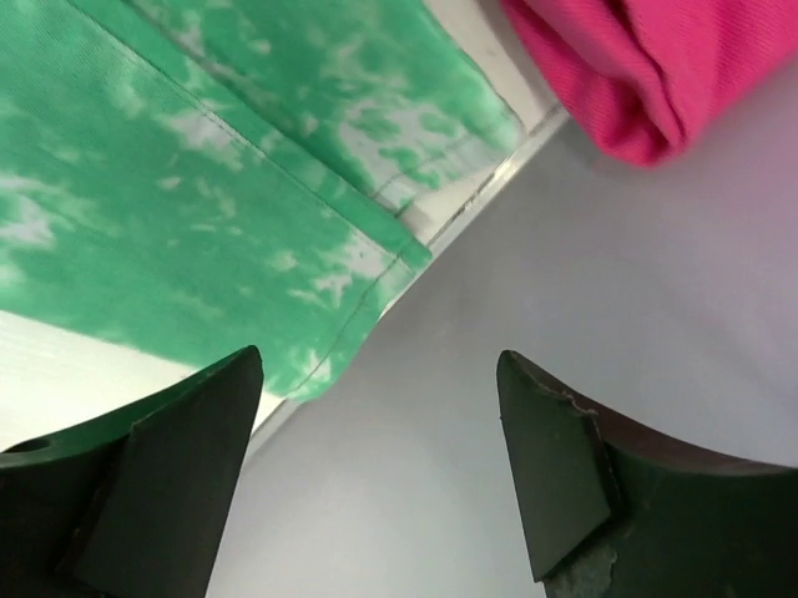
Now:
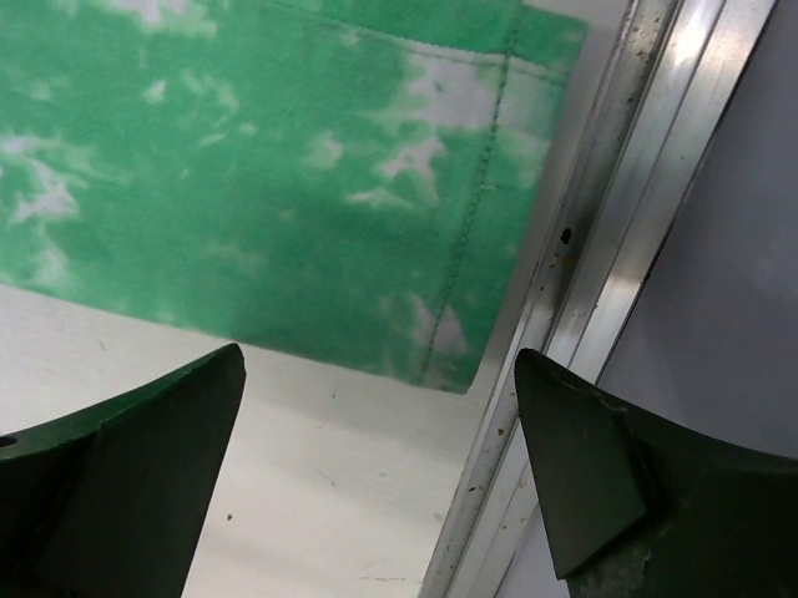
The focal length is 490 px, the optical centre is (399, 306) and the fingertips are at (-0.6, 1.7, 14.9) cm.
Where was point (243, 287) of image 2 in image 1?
[198, 326]
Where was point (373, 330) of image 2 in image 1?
[279, 362]
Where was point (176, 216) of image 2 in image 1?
[152, 269]
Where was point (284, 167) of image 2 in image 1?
[253, 261]
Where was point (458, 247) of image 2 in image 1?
[340, 331]
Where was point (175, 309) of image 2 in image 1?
[125, 330]
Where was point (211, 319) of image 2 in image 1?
[158, 342]
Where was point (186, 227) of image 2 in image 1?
[159, 278]
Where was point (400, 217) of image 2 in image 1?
[317, 310]
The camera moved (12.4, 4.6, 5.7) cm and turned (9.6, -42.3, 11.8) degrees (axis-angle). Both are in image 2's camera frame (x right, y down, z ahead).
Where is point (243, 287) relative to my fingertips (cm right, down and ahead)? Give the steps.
Match in image 1: (198, 326)
Lens distortion: small
Corrected for the turn = (198, 326) rotated by (-9.6, 42.3, -11.8) degrees = (593, 415)
Disparity in x = 593 - 243 = 350 px
Pixels from centre = 593 - 399 = 194 px
Depth = (focal length * move right - pixels from centre * move ahead) / disparity = (490 * 12.4 - 194 * 5.7) / 350 = (6076 - 1105.8) / 350 = 4970.2 / 350 = 14.2 cm
Right of the camera = (x - centre x) * depth / focal length = (243 - 399) * 14.2 / 490 = -4.5 cm
Down from the camera = (y - centre y) * depth / focal length = (287 - 306) * 14.2 / 490 = -0.6 cm
From the fingertips = (right, down, depth) - fingertips = (-4.5, -0.6, 14.2) - (-0.6, 1.7, 14.9) = (-3.9, -2.3, -0.7) cm
Would closing now pinch that exact spot? no
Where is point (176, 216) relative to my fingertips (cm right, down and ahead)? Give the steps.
Match in image 1: (152, 269)
Lens distortion: small
Corrected for the turn = (152, 269) rotated by (-9.6, 42.3, -11.8) degrees = (540, 365)
Disparity in x = 540 - 176 = 364 px
Pixels from centre = 540 - 399 = 141 px
Depth = (focal length * move right - pixels from centre * move ahead) / disparity = (490 * 12.4 - 141 * 5.7) / 364 = (6076 - 803.7) / 364 = 5272.3 / 364 = 14.5 cm
Right of the camera = (x - centre x) * depth / focal length = (176 - 399) * 14.5 / 490 = -6.6 cm
Down from the camera = (y - centre y) * depth / focal length = (216 - 306) * 14.5 / 490 = -2.7 cm
From the fingertips = (right, down, depth) - fingertips = (-6.6, -2.7, 14.5) - (-0.6, 1.7, 14.9) = (-6.0, -4.4, -0.4) cm
Would closing now pinch that exact spot? no
